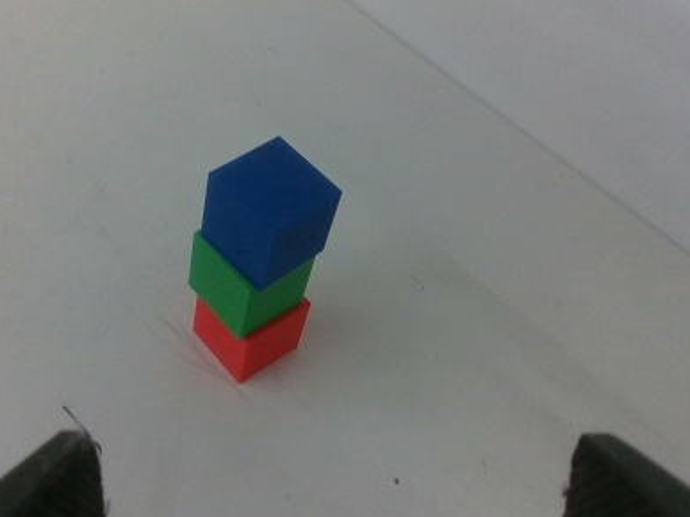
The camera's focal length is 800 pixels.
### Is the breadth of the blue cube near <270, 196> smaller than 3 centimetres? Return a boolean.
False

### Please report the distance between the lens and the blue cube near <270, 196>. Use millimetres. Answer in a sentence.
Seen from the camera, the blue cube near <270, 196> lies at a depth of 405 millimetres.

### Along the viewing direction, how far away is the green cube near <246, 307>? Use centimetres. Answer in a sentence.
The camera is separated from the green cube near <246, 307> by 44.5 centimetres.

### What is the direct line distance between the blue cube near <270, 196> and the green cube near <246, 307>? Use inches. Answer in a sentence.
The direct distance between the blue cube near <270, 196> and the green cube near <246, 307> works out to 2.8 inches.

